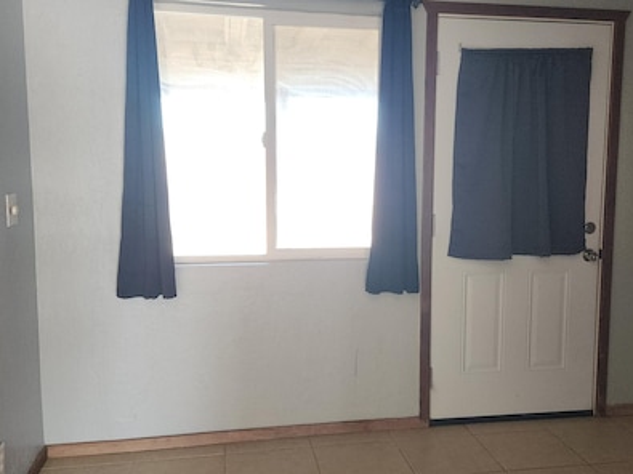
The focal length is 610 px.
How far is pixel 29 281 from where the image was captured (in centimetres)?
267

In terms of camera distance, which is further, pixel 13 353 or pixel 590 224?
pixel 590 224

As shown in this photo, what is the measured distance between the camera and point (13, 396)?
2.45 metres

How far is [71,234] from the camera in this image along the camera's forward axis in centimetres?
276

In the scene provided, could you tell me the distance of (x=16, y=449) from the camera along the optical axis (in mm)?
2466

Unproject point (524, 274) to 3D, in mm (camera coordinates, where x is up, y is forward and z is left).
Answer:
(-191, 3016, -1055)

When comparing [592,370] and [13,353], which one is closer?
[13,353]

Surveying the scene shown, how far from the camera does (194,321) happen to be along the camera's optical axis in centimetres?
288

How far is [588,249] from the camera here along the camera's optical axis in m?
3.02

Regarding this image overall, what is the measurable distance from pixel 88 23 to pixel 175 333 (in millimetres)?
1392

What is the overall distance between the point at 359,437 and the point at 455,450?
1.53ft

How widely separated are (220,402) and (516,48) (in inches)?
86.5

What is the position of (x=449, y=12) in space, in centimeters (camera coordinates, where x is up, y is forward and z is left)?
(105, 281, -62)

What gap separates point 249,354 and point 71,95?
138 cm

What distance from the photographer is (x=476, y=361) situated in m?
3.05

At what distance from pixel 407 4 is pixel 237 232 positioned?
129 centimetres

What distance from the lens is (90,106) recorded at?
2.70 metres

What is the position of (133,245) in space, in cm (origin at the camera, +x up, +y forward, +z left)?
(-4, 272, 78)

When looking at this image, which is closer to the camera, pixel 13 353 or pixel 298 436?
pixel 13 353

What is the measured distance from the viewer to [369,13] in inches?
109

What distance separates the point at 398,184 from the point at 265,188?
0.61 metres
